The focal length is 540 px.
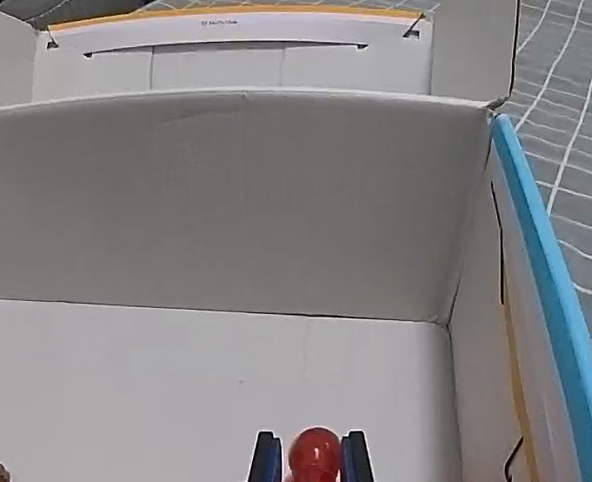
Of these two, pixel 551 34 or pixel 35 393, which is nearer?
pixel 35 393

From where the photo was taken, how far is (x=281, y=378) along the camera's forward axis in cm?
23.9

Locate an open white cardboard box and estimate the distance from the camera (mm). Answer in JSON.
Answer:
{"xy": [171, 203], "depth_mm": 229}

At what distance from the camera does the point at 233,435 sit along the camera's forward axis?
0.711 ft

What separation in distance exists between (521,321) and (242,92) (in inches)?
4.94

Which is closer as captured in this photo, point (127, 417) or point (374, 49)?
point (127, 417)

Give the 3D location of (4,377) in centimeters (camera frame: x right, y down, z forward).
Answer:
(-15.2, 6.5, 24.3)

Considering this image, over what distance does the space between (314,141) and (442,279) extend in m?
0.09

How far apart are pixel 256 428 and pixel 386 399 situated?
5.9cm

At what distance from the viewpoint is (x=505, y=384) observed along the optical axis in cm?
15.0

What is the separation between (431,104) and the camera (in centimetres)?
18.7

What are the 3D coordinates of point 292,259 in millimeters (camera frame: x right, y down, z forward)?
(-2, 8, 242)

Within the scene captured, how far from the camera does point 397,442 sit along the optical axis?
0.692ft

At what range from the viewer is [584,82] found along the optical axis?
1.777ft

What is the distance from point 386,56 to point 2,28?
317 millimetres

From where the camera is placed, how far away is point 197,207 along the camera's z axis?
0.751ft

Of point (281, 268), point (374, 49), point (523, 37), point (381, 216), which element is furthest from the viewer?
point (523, 37)

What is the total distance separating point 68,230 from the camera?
0.800 feet
